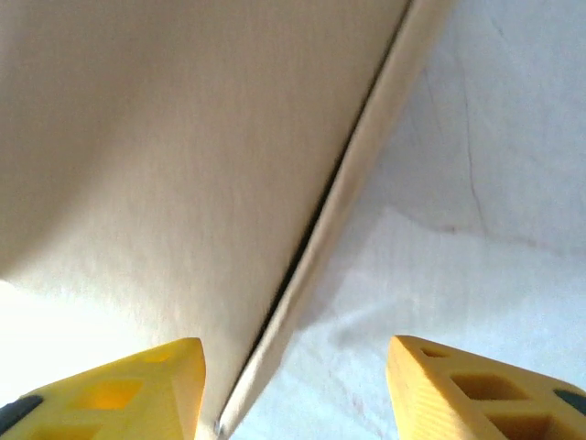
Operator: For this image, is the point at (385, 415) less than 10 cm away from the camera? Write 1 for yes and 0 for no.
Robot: 0
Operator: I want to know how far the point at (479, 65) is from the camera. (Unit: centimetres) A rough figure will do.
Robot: About 11 cm.
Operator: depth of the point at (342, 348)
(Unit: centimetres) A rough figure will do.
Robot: It's 15 cm away.
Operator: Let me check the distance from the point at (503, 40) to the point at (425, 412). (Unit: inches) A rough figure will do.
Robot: It comes to 4 in.
